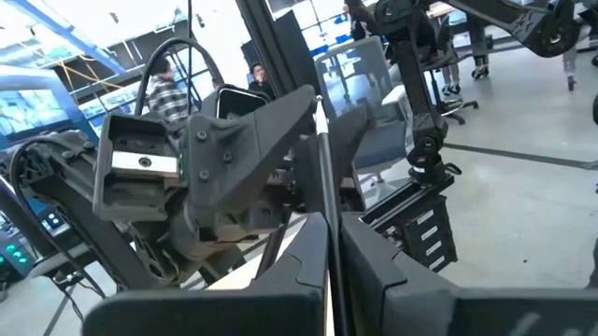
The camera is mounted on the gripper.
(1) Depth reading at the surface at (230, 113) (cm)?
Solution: 23 cm
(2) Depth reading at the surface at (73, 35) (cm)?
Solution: 364 cm
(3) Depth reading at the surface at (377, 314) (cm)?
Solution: 6 cm
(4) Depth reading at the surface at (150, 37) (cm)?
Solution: 431 cm
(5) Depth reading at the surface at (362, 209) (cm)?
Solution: 24 cm
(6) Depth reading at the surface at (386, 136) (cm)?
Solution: 188 cm
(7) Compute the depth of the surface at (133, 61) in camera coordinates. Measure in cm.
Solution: 423 cm
